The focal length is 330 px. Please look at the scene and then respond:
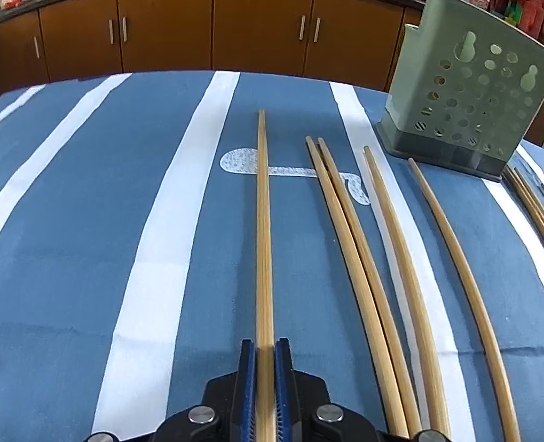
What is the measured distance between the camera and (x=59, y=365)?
0.349ft

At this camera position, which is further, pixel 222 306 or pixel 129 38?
pixel 129 38

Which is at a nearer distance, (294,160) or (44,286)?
(44,286)

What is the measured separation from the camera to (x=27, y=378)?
0.10 metres

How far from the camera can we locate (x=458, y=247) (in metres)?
0.18

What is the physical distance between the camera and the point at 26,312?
0.398ft

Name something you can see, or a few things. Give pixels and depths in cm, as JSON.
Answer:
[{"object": "blue striped tablecloth", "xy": [52, 294], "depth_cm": 13.1}, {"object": "green perforated utensil holder", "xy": [464, 91], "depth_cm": 20.9}, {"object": "chopstick", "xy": [263, 240], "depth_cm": 16.6}]

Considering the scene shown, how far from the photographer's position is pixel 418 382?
4.74 inches

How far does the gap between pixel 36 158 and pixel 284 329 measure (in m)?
0.23

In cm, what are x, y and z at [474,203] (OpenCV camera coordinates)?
(16.0, -1.9, 22.7)

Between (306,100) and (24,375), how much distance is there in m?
0.31

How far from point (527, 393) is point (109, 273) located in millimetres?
224

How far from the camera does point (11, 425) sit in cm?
8.2

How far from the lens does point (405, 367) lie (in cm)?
12.1

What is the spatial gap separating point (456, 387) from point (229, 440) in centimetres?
11.3

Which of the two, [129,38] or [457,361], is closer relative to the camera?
[457,361]

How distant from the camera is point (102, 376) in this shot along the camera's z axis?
0.353 ft

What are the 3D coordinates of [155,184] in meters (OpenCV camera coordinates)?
(-0.072, -0.024, 0.195)
